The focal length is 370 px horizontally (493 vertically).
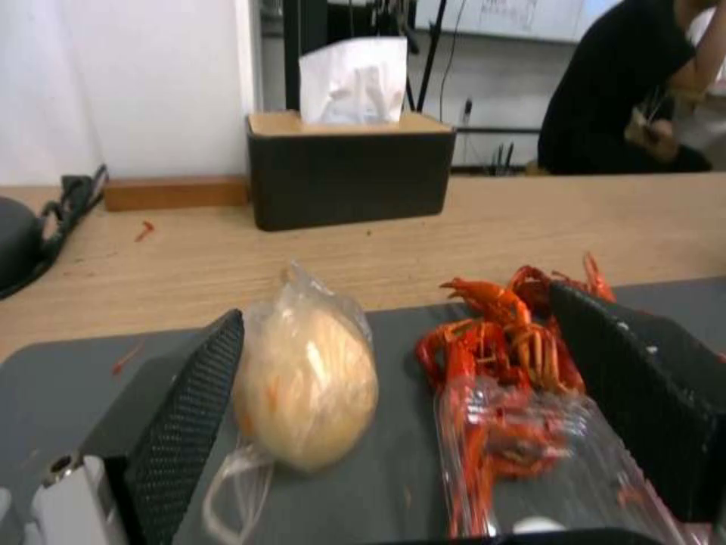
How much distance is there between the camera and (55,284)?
1.007 ft

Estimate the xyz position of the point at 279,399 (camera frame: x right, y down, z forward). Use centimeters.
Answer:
(-3.9, 4.4, 17.4)

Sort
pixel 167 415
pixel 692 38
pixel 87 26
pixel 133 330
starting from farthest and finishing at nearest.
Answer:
pixel 692 38
pixel 87 26
pixel 133 330
pixel 167 415

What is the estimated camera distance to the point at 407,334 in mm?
289

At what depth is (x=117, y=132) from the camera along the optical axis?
38.3 cm

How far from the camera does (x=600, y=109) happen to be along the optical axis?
1534 mm

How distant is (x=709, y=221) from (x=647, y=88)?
1283 mm

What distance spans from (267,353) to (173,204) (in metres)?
0.296

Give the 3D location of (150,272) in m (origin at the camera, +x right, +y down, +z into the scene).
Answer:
(-0.189, -0.001, 0.326)

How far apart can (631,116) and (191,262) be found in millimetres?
1819

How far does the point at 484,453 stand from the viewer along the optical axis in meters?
0.185

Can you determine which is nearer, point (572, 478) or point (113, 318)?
point (572, 478)

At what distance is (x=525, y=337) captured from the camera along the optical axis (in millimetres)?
238

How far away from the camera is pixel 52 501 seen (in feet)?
0.203

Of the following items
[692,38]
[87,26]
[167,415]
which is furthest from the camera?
[692,38]

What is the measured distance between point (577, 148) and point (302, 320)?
5.854ft

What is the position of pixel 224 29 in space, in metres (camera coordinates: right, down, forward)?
(-0.137, -0.182, 0.362)

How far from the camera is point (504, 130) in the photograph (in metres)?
2.892

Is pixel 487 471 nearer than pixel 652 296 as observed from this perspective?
Yes

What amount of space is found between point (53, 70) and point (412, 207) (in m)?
0.386

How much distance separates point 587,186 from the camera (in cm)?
54.1

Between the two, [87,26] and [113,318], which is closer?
[113,318]

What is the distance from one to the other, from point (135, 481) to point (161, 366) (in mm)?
24
